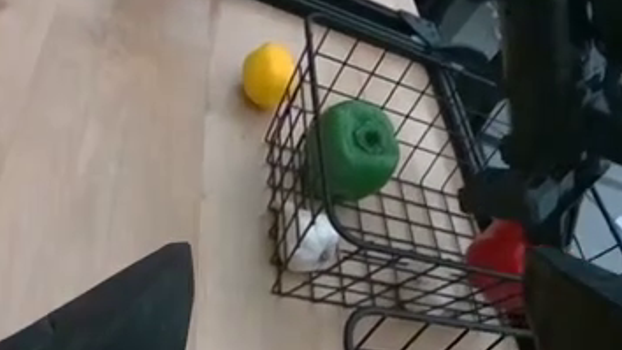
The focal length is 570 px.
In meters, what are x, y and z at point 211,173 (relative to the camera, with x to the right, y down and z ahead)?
(-0.081, -0.001, 0.465)

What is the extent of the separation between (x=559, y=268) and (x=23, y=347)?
8.0 centimetres

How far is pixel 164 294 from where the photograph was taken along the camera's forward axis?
8.7 cm

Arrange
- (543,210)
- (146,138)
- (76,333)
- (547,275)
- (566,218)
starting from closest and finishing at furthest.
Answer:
(76,333) < (547,275) < (543,210) < (566,218) < (146,138)

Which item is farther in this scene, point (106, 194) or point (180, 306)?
point (106, 194)

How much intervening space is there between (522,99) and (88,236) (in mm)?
306

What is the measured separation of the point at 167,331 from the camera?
0.297ft

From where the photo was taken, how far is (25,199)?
372mm

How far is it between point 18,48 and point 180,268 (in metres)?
0.426

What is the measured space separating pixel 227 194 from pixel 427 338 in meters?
0.201

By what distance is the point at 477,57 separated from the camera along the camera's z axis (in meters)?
0.777

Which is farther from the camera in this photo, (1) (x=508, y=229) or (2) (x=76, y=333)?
(1) (x=508, y=229)

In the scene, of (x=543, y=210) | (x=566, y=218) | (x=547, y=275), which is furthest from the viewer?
(x=566, y=218)

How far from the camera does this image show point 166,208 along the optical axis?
422mm

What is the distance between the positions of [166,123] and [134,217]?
0.100 m

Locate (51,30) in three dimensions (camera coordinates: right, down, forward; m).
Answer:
(-0.218, -0.121, 0.474)

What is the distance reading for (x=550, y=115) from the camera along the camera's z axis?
377mm

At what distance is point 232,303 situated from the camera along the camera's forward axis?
0.401 metres

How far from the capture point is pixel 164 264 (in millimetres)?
93

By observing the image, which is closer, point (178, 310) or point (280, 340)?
point (178, 310)

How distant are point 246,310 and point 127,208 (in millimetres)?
112

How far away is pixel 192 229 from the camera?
42.2cm

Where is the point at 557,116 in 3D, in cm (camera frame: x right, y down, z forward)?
(16.2, -3.8, 37.6)
